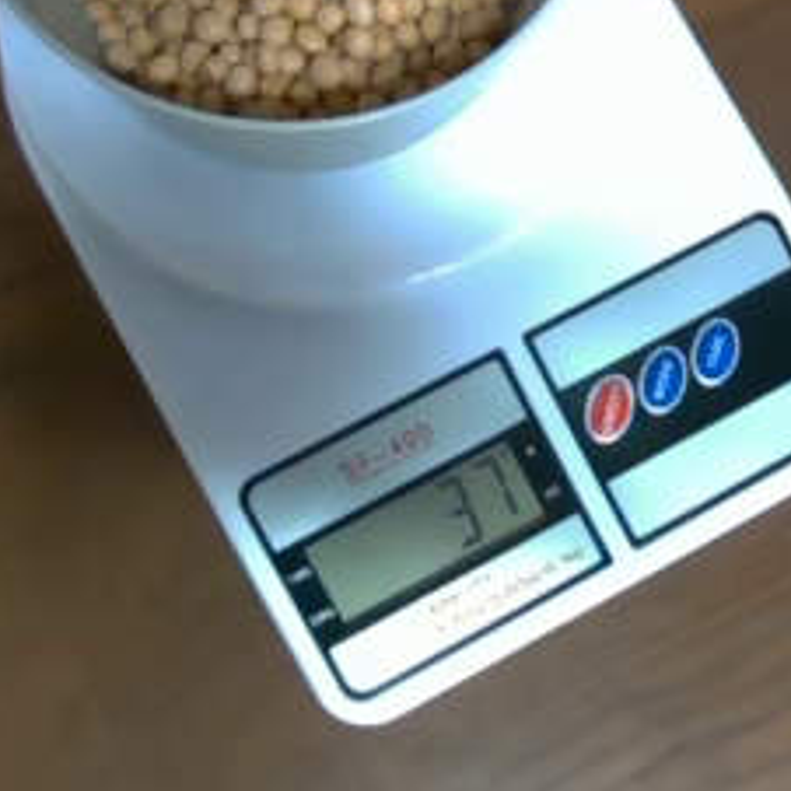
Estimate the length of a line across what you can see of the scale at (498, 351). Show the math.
Actual size: about 14.9 cm
Opposite edges: (148, 381), (714, 81)
Size in pixels = sqrt((714 - 148)^2 + (381 - 81)^2) = 641 px
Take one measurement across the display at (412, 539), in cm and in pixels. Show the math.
Actual size: about 5.2 cm
Opposite edges: (323, 587), (527, 479)
Size in pixels = sqrt((527 - 323)^2 + (587 - 479)^2) = 231 px
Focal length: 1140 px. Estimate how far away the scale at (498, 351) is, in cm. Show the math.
Distance from the camera = focal length * actual size / size in pixels = 1140 * 14.9 / 641 = 26.5 cm
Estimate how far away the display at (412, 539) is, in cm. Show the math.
Distance from the camera = focal length * actual size / size in pixels = 1140 * 5.2 / 231 = 25.7 cm
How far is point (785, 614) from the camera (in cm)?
27.9
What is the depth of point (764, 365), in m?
0.267
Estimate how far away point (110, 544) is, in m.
0.267
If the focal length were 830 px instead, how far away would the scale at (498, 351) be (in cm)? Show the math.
Distance from the camera = focal length * actual size / size in pixels = 830 * 14.9 / 641 = 19.3 cm
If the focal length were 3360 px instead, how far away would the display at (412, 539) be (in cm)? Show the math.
Distance from the camera = focal length * actual size / size in pixels = 3360 * 5.2 / 231 = 75.6 cm
